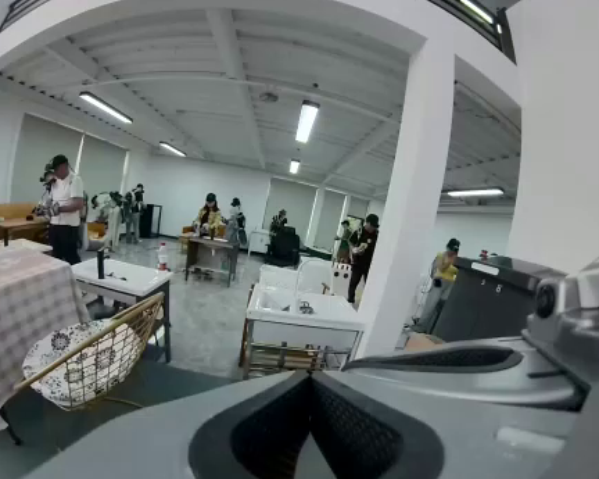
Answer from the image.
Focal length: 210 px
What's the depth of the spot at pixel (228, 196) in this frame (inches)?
203.5 in

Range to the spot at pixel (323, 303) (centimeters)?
142.2 cm

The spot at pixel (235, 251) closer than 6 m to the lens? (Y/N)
Y

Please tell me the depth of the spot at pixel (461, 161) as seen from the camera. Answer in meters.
2.912 m

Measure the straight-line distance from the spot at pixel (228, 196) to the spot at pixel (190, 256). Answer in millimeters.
2222 mm

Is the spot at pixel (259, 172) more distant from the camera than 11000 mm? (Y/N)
N

